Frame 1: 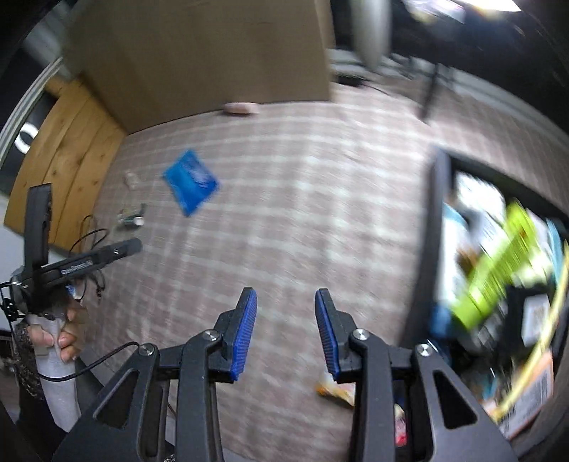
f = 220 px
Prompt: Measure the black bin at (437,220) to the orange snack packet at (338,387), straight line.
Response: Roughly 21.3 cm.

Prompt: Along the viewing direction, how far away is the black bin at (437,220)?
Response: Estimated at 19.6 cm.

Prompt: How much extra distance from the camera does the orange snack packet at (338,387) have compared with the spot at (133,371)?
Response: I'd say 14.5 cm.

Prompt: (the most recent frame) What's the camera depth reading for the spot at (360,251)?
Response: Approximately 23.4 cm.

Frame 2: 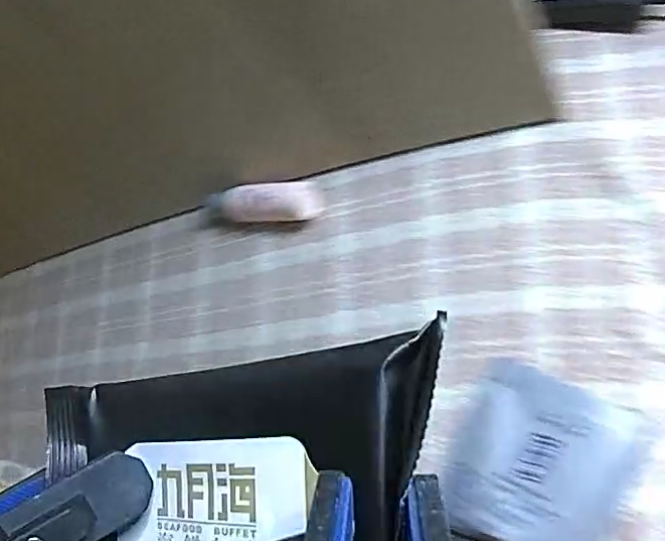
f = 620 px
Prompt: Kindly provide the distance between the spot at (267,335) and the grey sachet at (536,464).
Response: 15.5 cm

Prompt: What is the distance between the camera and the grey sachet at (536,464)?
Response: Its depth is about 23.1 cm.

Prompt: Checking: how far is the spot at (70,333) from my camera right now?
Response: It's 42.4 cm away.

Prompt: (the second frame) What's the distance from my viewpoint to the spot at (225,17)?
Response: About 25.0 cm from the camera.

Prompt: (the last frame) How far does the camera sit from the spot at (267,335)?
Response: That's 32.4 cm.

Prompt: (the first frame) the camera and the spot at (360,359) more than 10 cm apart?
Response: No.

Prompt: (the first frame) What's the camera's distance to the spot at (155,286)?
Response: Somewhere near 28.9 cm.

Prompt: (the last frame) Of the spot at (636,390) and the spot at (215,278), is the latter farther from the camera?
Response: Yes.

